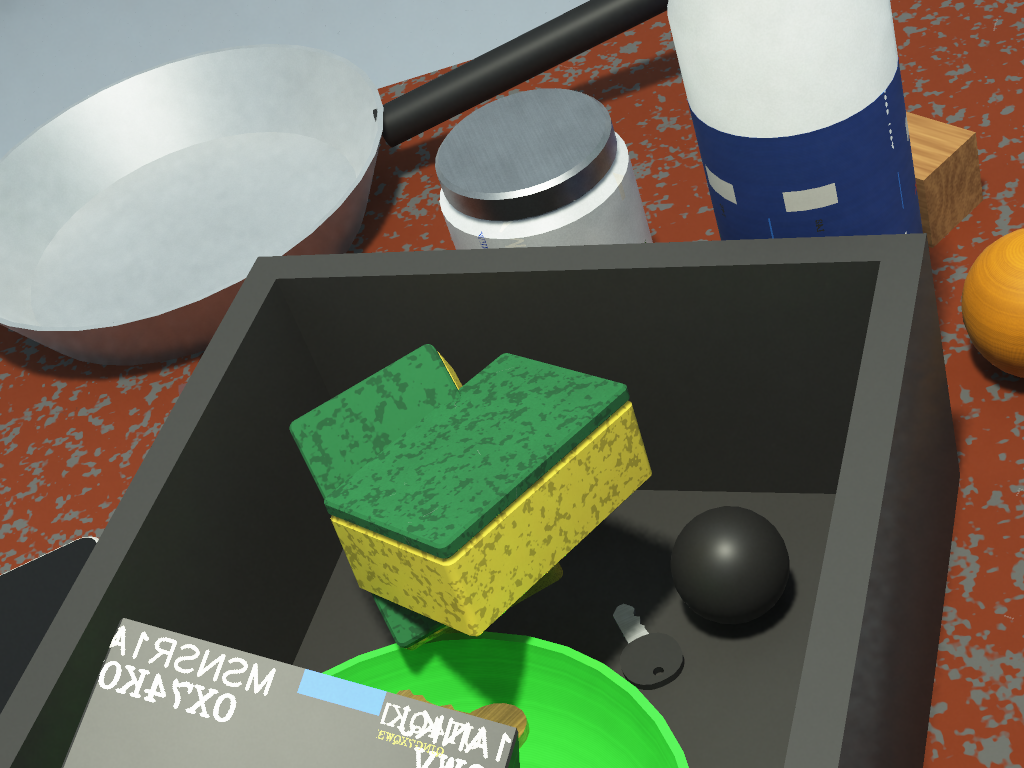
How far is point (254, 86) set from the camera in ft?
3.208

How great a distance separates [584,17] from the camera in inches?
33.95

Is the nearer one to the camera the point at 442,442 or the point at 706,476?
the point at 442,442

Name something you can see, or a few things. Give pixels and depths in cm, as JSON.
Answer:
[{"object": "pan", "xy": [220, 181], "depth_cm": 95.6}, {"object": "key", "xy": [647, 652], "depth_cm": 63.3}]

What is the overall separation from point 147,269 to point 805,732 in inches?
21.77

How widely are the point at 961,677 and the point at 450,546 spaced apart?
19.3 centimetres

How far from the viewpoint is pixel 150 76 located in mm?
986

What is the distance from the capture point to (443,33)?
248.0 centimetres

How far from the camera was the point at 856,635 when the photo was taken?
1.547 ft

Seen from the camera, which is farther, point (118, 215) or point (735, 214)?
point (118, 215)

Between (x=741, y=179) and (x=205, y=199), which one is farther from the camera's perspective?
(x=205, y=199)

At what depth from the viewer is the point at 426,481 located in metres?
0.562

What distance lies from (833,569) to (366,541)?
0.515 ft

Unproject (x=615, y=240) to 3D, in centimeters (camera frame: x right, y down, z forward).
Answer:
(4.4, -6.1, 73.4)

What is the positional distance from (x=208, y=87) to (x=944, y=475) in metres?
0.530

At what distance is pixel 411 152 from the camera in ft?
3.063

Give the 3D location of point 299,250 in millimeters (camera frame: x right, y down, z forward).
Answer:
(-101, -64, 824)

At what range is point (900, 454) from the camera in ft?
1.753
